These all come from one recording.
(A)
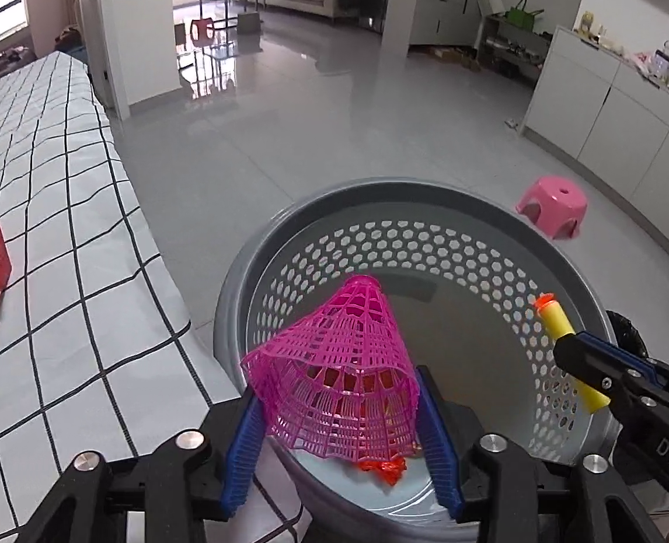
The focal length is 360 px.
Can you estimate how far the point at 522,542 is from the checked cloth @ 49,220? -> about 0.29 meters
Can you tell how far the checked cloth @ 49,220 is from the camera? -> about 0.19 meters
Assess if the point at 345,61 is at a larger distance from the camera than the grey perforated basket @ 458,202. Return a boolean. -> true
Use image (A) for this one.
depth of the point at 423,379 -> about 0.10 meters
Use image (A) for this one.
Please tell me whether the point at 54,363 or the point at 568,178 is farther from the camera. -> the point at 568,178
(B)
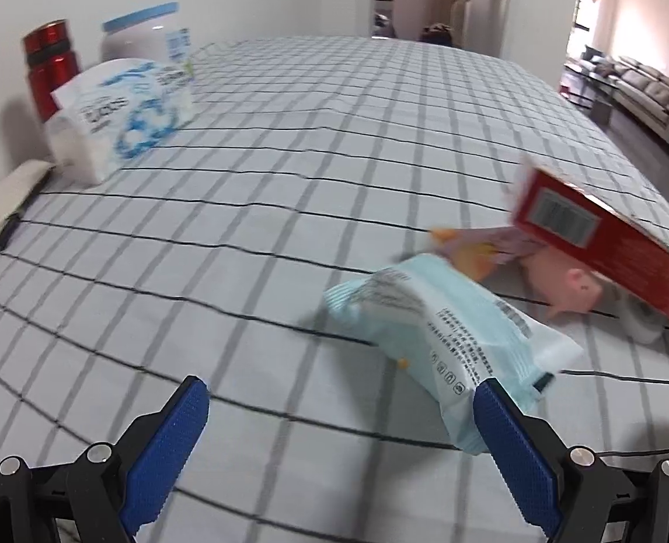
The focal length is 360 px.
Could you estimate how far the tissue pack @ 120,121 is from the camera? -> about 0.28 meters
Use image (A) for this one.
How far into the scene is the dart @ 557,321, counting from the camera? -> about 0.16 meters
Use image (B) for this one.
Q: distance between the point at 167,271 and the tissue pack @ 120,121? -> about 0.20 meters
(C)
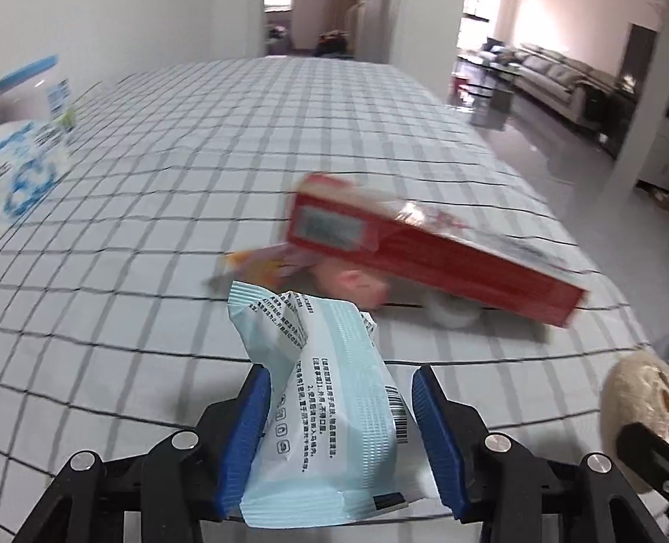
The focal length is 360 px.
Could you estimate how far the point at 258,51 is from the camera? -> about 1.85 meters
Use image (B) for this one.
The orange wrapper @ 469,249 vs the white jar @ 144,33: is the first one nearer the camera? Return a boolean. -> true
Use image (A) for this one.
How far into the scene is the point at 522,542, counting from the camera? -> about 0.04 meters
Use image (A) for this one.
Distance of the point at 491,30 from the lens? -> about 2.95 meters
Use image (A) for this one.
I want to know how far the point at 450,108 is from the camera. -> about 2.16 meters
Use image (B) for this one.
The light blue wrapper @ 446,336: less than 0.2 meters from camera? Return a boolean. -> true
